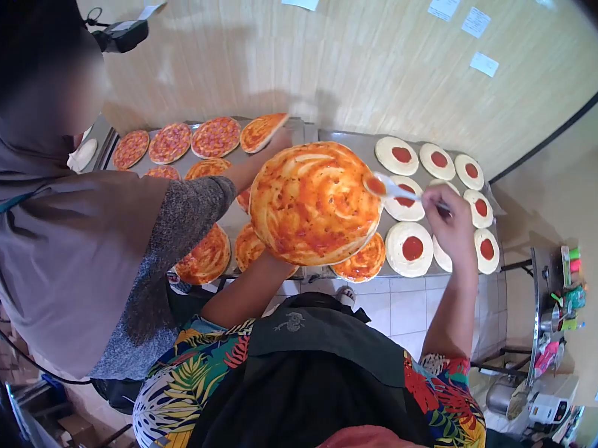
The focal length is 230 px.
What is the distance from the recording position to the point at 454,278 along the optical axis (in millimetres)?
291

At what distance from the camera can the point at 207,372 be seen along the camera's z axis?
0.610 ft

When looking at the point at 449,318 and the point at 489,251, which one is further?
the point at 489,251

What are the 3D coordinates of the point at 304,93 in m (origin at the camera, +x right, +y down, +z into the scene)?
(0.014, -0.485, 0.757)

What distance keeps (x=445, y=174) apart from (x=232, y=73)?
957mm

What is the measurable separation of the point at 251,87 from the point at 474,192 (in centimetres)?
107.3

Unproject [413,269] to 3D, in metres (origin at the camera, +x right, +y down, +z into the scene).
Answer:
(0.399, 0.157, 0.717)

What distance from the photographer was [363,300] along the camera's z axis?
137.2 cm

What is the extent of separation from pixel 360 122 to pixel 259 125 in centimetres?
42.1

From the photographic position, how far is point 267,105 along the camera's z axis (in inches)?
32.08

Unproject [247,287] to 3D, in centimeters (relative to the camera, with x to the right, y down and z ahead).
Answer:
(-8.2, 9.9, 34.6)

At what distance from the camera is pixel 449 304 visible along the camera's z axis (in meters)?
0.30

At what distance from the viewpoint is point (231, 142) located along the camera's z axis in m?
0.78

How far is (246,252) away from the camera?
65.0 cm

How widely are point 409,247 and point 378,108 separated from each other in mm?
554

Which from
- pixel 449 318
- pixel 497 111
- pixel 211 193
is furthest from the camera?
pixel 497 111

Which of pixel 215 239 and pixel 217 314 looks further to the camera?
pixel 215 239

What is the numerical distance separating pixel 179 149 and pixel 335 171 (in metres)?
0.70

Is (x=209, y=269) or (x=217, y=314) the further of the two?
(x=209, y=269)

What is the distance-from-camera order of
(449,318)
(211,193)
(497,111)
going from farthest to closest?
(497,111) > (211,193) > (449,318)

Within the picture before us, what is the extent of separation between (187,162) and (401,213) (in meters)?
0.83

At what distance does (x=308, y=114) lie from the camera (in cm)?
86.0

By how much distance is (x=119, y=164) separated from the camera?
728 mm
